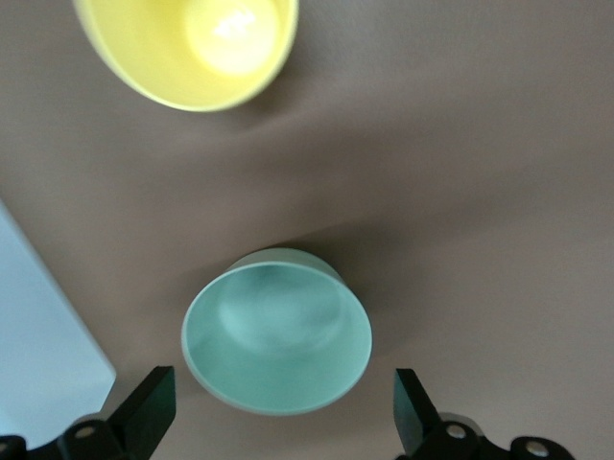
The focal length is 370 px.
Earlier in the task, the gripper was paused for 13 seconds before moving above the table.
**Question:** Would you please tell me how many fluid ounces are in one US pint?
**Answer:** 16 US fluid ounces

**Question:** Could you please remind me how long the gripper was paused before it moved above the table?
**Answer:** The gripper was paused for 13 seconds.

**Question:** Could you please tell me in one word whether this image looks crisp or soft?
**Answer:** Soft

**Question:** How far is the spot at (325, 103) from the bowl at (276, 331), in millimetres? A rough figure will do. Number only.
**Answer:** 172

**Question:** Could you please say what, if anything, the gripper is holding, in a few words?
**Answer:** Nothing, its jaws are empty

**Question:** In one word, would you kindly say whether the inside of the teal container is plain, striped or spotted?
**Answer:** Plain

